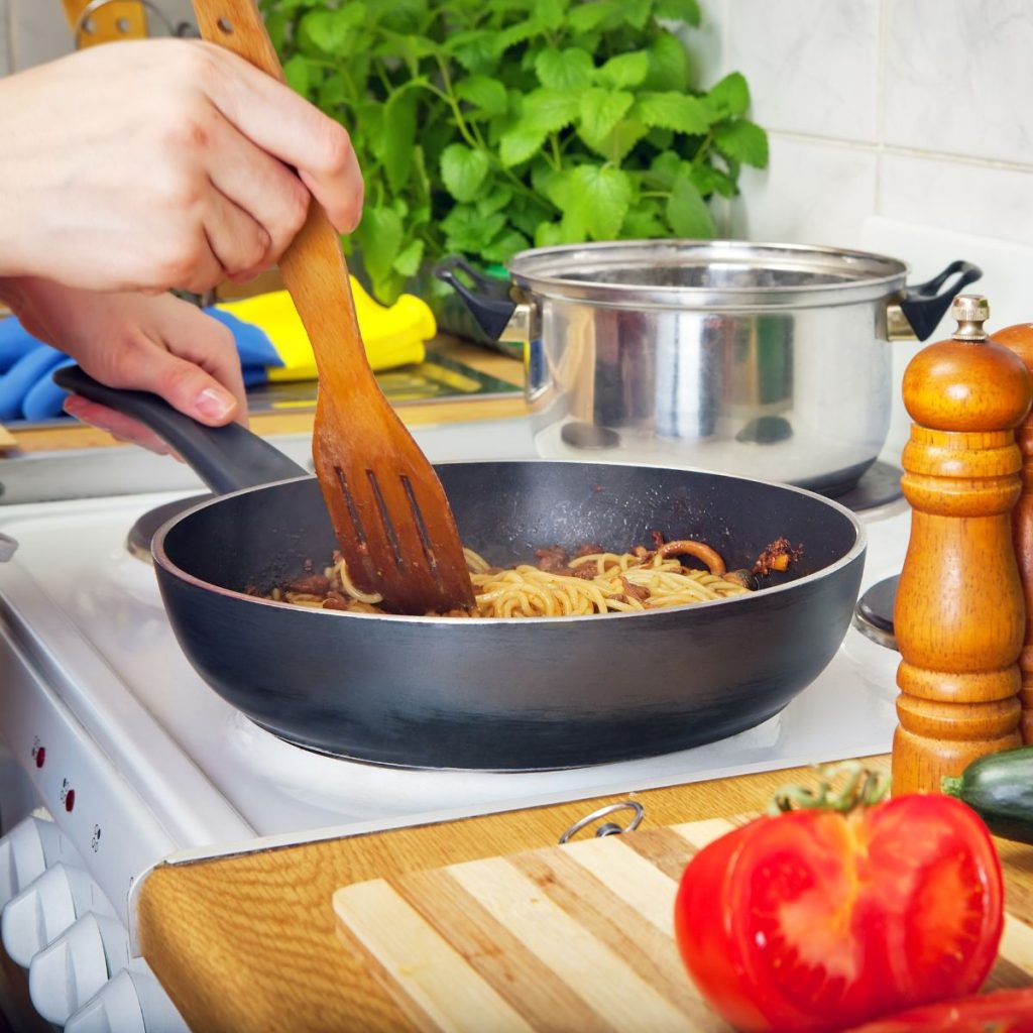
(1) How far away from the viewer does the pan rim @ column 569, row 618 sit? A rough figure will do.
Solution: 33in
(2) The spaghetti in pan @ column 566, row 579 and the black frying pan @ column 496, row 659: which is further from the camera?
Solution: The spaghetti in pan
(3) Compute the norm of the vector from the stainless steel pot @ column 712, row 352 to the black frying pan @ column 496, row 659. A rough figure will do.
Solution: 15in
(4) What's the camera's distance to the stainless steel pot? A rough figure will do.
Solution: 46in
(5) Actual length of the spaghetti in pan @ column 566, row 579, please. A rough figure will do.
Solution: 9in
(6) Give the true size of the pan rim @ column 569, row 618 along its longest axis. A rough figure will do.
Solution: 10in
(7) What's the depth to the metal ring on cutting board? A rough figure will do.
Solution: 32in
